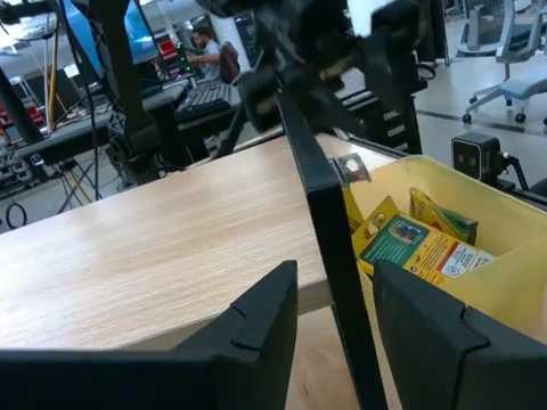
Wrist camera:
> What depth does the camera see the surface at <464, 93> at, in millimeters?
Approx. 2875 mm
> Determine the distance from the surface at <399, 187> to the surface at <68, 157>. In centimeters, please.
Approx. 102.0 cm
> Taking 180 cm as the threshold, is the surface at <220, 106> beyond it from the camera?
No
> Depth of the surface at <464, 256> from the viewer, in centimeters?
Approx. 27.1 cm
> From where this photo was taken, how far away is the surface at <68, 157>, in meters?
Approx. 1.094 m
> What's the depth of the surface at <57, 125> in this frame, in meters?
Approx. 1.175 m
